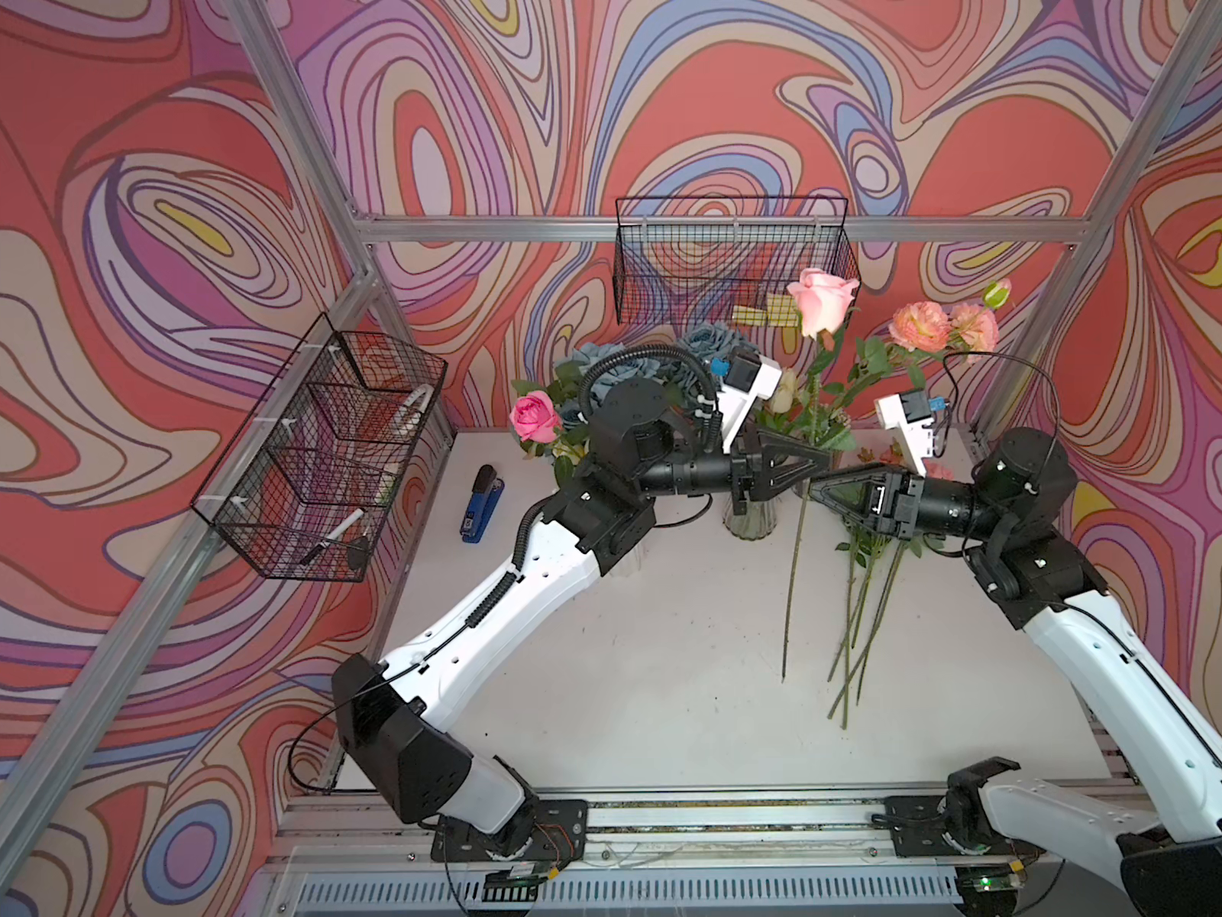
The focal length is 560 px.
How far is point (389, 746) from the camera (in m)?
0.391
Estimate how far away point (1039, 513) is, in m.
0.499
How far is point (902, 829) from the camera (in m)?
0.746
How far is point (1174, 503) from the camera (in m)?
0.775
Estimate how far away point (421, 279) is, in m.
0.984
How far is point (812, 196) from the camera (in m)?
0.906
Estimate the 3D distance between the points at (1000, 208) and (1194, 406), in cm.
41.9
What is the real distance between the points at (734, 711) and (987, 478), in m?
0.526
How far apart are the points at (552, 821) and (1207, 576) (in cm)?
91.6
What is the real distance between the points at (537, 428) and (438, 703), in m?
0.287
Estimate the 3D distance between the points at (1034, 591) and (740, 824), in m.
0.517
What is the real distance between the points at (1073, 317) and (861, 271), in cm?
38.0
